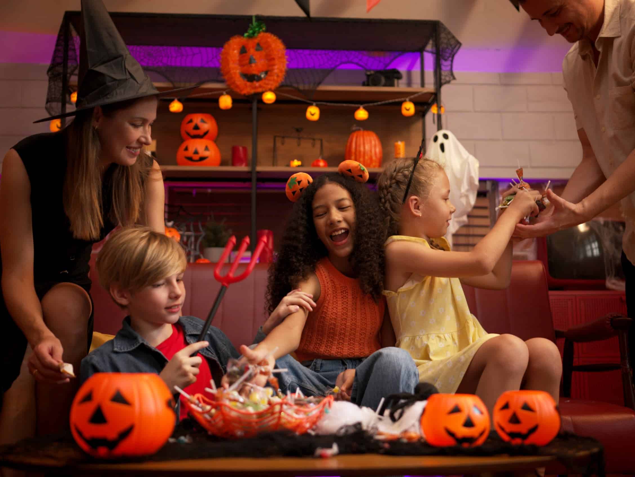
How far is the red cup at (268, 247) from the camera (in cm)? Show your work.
Edge pixels: (265, 229), (267, 263)
Physical size ~ 18.1 cm
Size in the image = sqrt((267 - 265)**2 + (263 - 229)**2) = 34 px
Focal length ~ 680 px
Distance from the camera = focal length * physical size / size in the image = 680 * 18.1 / 34 = 362.0 cm
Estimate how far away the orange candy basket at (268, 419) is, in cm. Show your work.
Edge pixels: (186, 407), (331, 405)
Physical size ~ 24.1 cm
Size in the image = sqrt((331 - 186)**2 + (407 - 405)**2) = 145 px
Distance from the camera = focal length * physical size / size in the image = 680 * 24.1 / 145 = 113.0 cm
